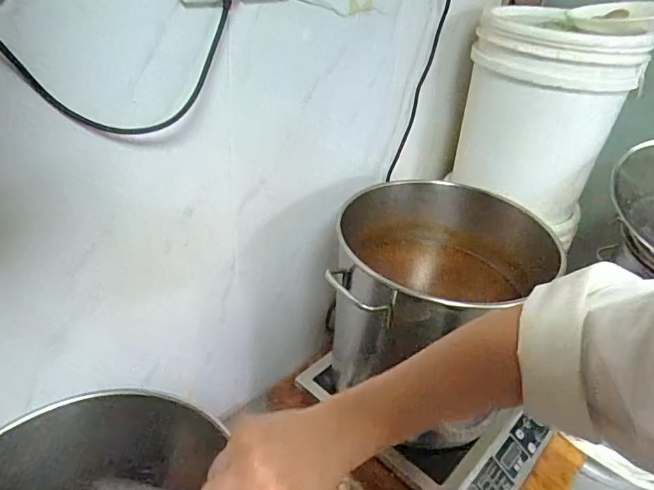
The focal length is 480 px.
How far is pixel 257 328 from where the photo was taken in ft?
3.393

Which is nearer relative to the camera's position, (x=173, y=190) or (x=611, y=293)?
(x=611, y=293)

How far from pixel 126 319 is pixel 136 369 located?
0.321 ft

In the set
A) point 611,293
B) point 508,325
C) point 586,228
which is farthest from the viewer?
point 586,228

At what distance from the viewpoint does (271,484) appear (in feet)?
0.932

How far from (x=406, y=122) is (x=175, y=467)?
92.1 cm

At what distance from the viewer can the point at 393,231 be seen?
0.967 metres

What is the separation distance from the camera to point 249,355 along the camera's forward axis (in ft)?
3.384

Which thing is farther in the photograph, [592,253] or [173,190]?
[592,253]

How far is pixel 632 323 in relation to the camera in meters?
0.309

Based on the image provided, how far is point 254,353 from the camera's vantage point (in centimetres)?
104.1

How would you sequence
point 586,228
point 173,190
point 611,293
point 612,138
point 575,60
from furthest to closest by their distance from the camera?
point 586,228, point 612,138, point 575,60, point 173,190, point 611,293

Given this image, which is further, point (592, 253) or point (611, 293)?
point (592, 253)

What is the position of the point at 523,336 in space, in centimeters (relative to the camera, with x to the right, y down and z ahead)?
(14.8, 6.8, 36.1)

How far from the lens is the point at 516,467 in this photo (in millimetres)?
855

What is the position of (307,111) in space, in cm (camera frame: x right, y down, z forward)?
(-4.2, -28.2, 99.1)

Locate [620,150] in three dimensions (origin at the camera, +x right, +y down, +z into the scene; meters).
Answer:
(0.596, -0.193, 0.957)

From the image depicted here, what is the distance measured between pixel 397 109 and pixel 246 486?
0.986 meters

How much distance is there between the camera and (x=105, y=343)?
0.754m

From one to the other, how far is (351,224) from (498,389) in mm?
603

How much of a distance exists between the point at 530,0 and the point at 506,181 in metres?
0.490

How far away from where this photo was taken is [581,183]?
39.90 inches

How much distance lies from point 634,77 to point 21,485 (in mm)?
1132
